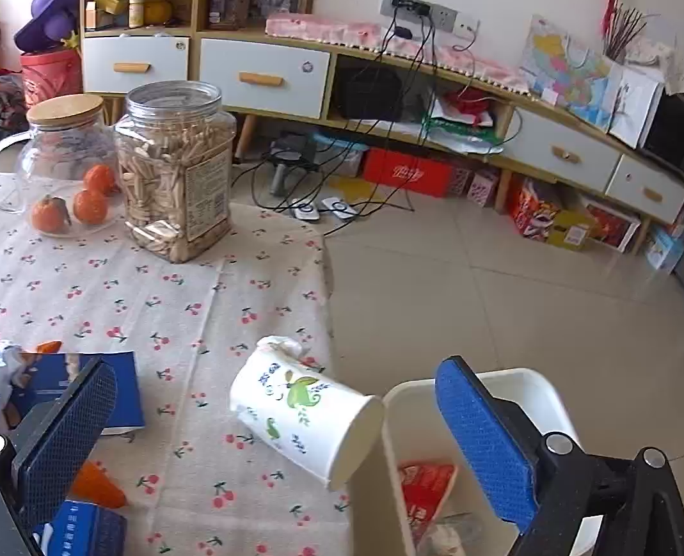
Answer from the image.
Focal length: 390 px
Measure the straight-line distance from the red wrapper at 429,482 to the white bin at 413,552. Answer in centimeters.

~25.9 centimetres.

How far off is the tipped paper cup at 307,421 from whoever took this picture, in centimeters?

~19.6 centimetres.

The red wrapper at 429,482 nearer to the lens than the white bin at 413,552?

No.

